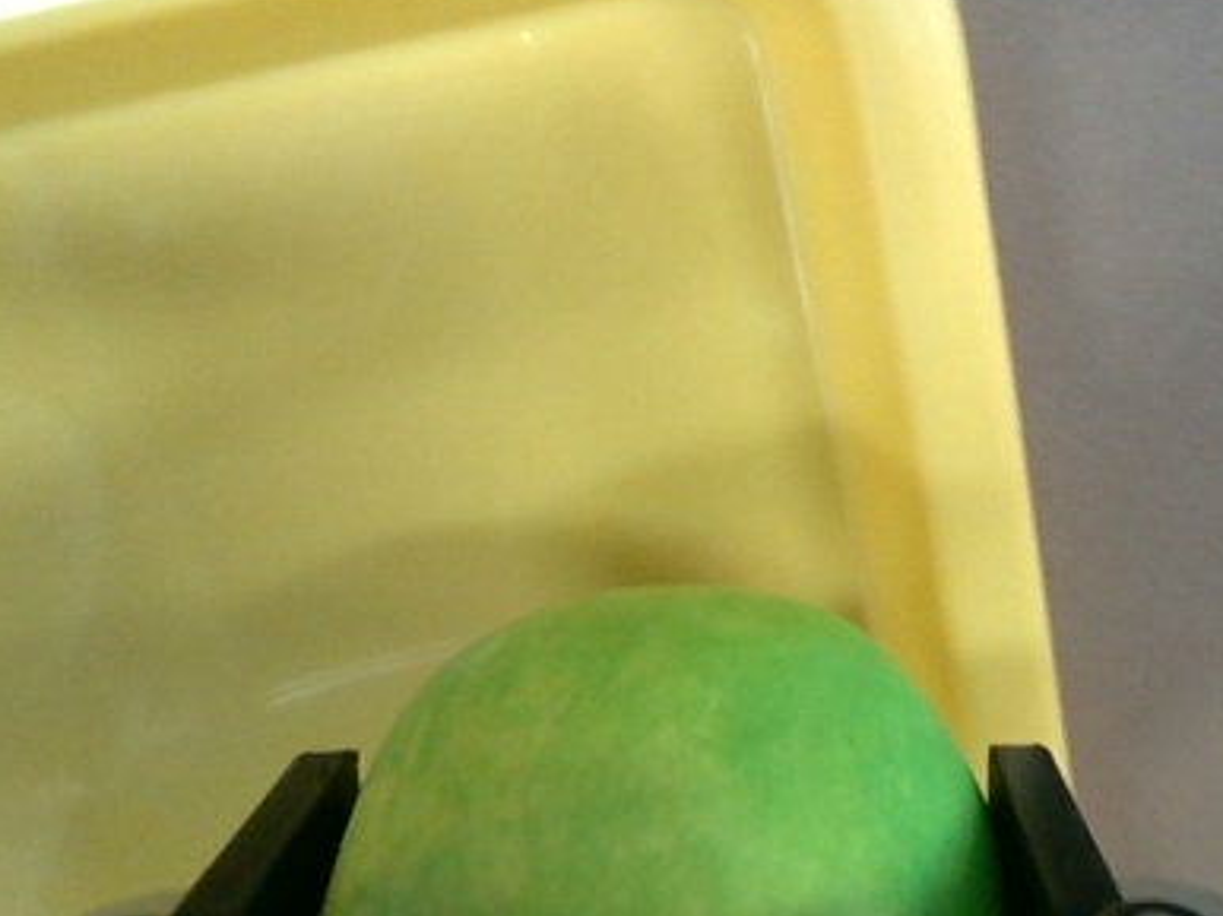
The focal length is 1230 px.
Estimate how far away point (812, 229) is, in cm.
17.7
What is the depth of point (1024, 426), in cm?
19.6
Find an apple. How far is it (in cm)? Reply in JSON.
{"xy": [666, 841], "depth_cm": 11.6}
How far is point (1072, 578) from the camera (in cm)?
20.5
